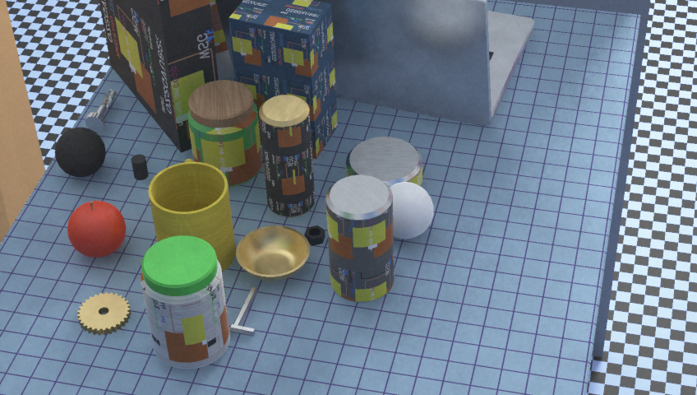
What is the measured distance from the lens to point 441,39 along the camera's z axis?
4.959ft

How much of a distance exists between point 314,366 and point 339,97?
429mm

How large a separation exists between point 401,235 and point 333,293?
98 millimetres

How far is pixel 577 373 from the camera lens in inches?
52.04

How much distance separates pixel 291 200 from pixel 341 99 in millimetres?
221

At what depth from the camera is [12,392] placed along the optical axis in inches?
52.20

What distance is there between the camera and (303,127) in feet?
4.682

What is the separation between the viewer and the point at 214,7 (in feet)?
5.344

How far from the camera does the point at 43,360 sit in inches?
53.38

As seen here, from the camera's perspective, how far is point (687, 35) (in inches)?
119.16

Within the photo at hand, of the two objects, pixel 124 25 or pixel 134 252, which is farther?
pixel 124 25

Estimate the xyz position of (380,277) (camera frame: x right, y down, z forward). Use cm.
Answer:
(3.2, 8.1, 138.1)

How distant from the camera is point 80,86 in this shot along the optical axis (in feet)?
9.701

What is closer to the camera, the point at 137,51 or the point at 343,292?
the point at 343,292

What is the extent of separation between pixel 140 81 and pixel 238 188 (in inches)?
7.77

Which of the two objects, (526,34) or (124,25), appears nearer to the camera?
(124,25)

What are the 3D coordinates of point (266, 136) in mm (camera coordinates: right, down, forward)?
(-86, -64, 1432)

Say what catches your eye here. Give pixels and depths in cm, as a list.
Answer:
- nut [315,232]: 147.8 cm
- jar [226,129]: 148.7 cm
